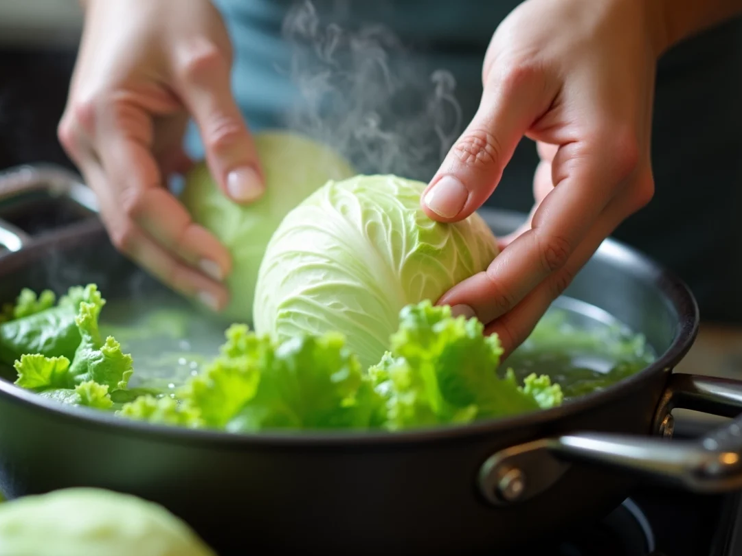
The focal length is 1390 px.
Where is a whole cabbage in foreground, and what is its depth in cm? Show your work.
Location: (363, 263)
Opposite edges: (254, 297), (485, 223)
Apparent span = √((485 - 254)² + (297 - 223)²) = 243 px
Actual span ≈ 9.5 cm
Distance = focal length × actual span / apparent span = 1390 × 9.5 / 243 = 54.3 cm
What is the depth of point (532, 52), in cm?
54.4
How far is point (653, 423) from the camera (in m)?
0.489
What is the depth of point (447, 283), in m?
0.536
